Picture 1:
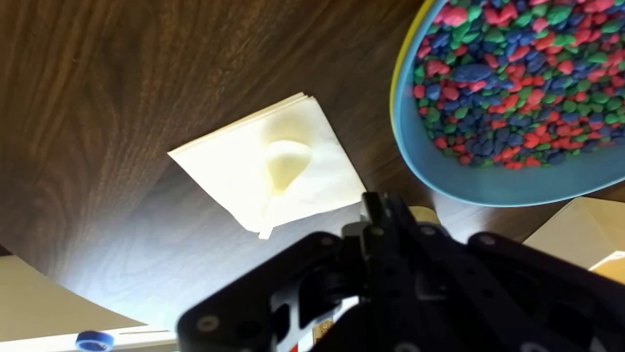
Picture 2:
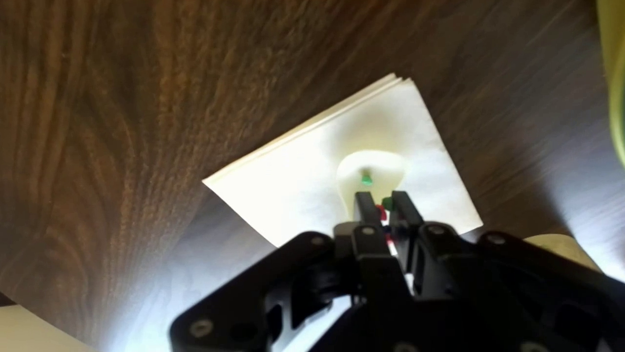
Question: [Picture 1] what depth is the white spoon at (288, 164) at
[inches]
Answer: Around 11.3 inches.

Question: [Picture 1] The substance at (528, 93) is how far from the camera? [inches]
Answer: Around 7.7 inches.

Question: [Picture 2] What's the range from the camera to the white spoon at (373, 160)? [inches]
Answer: Around 7.6 inches.

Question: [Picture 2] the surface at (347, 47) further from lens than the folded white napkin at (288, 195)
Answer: No.

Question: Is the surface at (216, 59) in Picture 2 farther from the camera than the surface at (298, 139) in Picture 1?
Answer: No.

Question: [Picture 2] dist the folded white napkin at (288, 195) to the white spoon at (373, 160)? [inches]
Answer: Around 2.2 inches.

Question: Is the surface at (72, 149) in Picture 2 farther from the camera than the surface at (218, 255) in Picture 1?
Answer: No.

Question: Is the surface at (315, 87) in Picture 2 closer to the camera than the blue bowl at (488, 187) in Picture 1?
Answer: Yes.

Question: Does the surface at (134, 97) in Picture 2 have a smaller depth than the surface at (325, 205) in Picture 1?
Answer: Yes.

